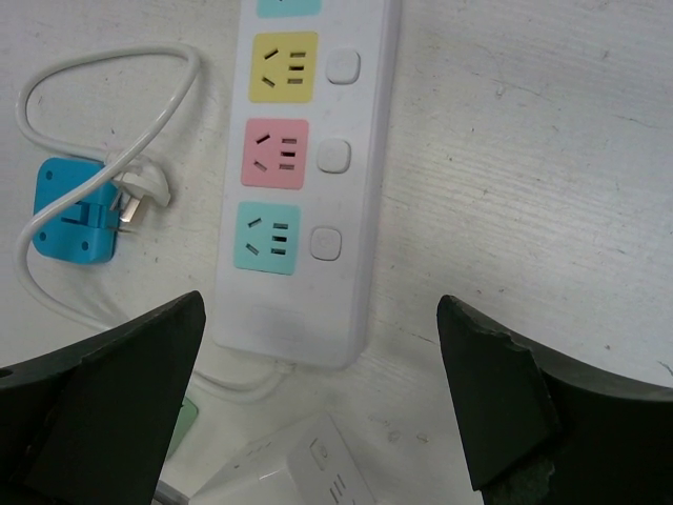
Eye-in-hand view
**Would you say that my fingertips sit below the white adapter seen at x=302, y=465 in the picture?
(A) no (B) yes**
(A)

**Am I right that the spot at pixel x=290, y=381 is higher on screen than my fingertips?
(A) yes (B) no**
(B)

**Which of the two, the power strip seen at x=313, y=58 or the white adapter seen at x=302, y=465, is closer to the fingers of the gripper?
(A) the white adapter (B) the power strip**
(A)

